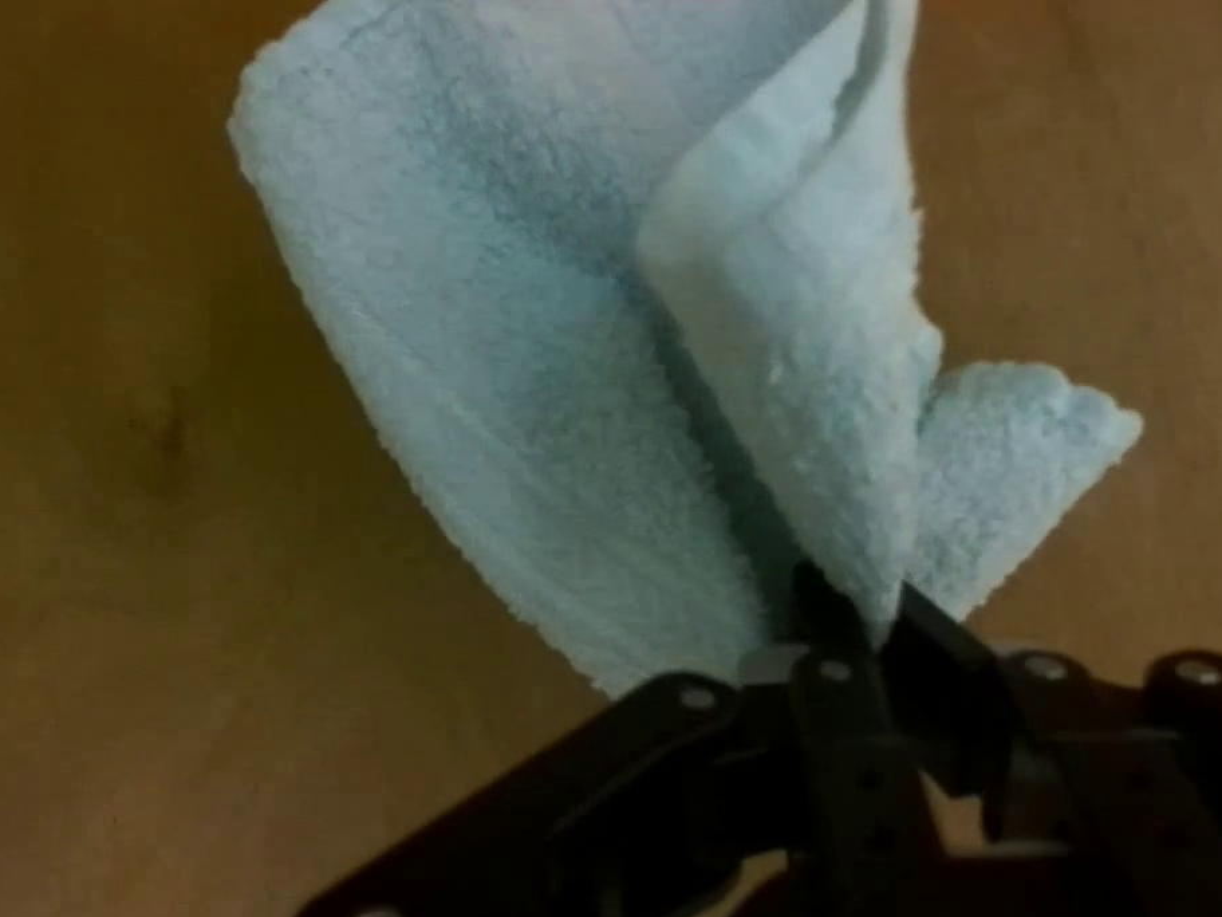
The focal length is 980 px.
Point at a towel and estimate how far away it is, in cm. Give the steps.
Location: (583, 185)
Edges: (387, 447), (909, 166)
Apparent size = sqrt((909 - 387)^2 + (447 - 166)^2) = 593 px
Physical size: about 9.9 cm
Distance from the camera = focal length * physical size / apparent size = 980 * 9.9 / 593 = 16.4 cm
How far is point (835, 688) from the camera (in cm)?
12.2
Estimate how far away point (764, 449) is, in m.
0.151
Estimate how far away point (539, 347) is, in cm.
17.0
